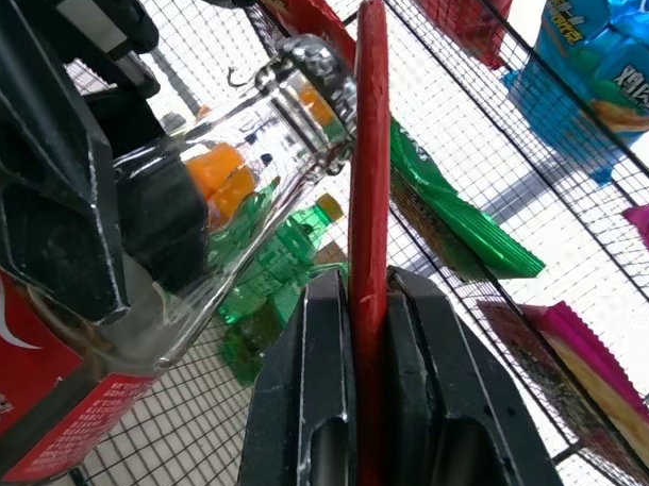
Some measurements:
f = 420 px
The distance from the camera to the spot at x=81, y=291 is 0.073 metres.
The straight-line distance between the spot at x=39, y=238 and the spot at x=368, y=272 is 0.056 metres.
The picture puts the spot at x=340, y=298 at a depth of 0.079 metres.
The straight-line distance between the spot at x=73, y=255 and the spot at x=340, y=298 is 0.048 metres.
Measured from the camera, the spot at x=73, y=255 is 0.071 metres away.
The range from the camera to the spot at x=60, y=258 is 0.071 metres.
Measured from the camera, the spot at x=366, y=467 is 0.067 metres away.
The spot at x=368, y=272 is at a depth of 0.071 metres.
